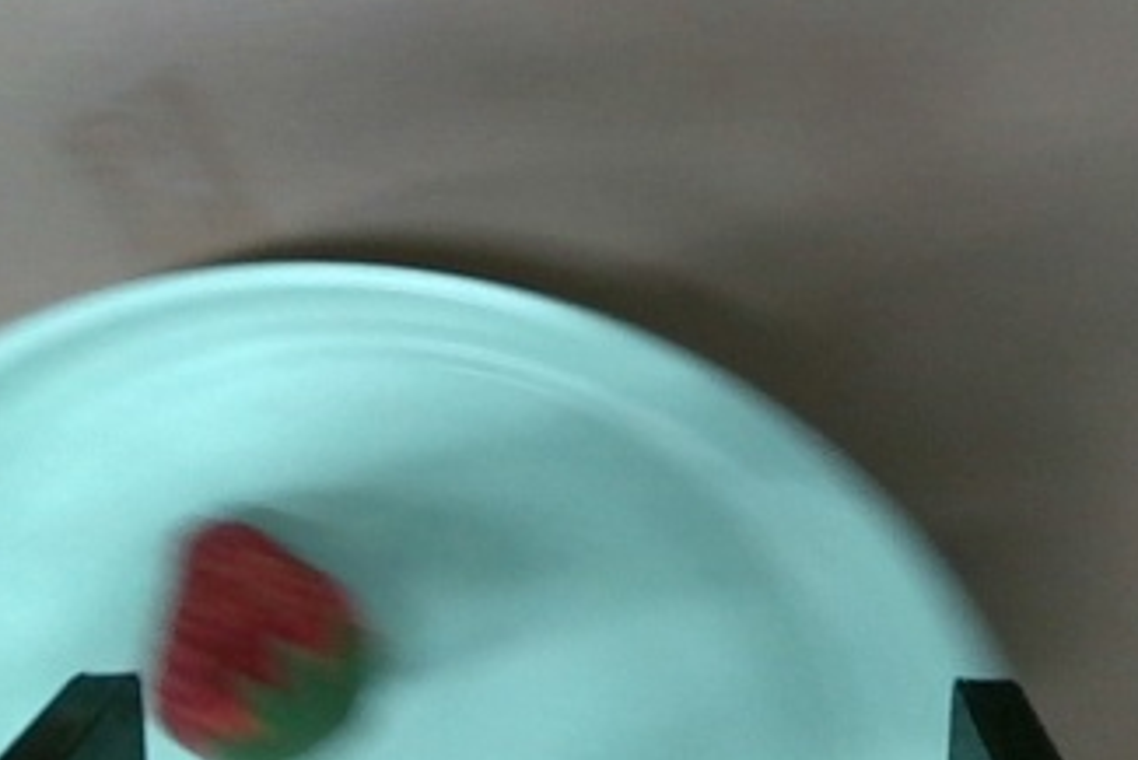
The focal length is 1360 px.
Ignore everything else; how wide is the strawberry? Approximately 31 millimetres.
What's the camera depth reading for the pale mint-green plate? Approximately 209 millimetres.
